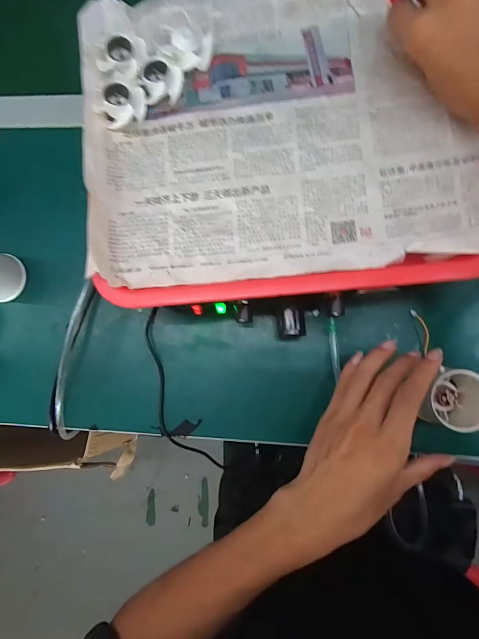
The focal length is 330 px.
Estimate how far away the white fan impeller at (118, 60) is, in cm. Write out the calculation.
Edges: (134, 35), (112, 78)
Physical span ≈ 4.2 cm
Span in the image = √((134 - 112)² + (78 - 35)²) = 48 px
Distance from the camera = focal length · physical span / span in the image = 330 · 4.2 / 48 = 28.9 cm
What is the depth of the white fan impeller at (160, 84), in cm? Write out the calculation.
Edges: (156, 57), (156, 104)
Physical span ≈ 4.1 cm
Span in the image = 104 - 57 = 47 px
Distance from the camera = focal length · physical span / span in the image = 330 · 4.1 / 47 = 28.8 cm
